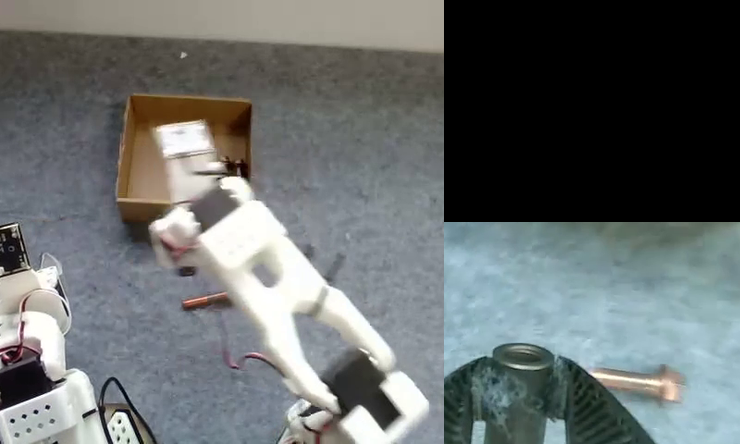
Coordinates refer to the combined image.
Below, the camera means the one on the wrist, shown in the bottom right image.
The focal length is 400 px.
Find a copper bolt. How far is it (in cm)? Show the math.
Pixel: (636, 383)
Edge pixels: (603, 368), (682, 388)
Span in the image = sqrt((682 - 603)^2 + (388 - 368)^2) = 81 px
True span ≈ 4.0 cm
Distance from the camera = focal length * true span / span in the image = 400 * 4.0 / 81 = 19.8 cm
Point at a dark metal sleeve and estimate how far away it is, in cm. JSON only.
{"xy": [516, 421], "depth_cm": 10.8}
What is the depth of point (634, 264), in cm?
19.2
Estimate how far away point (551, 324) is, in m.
0.202
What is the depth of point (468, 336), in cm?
20.8
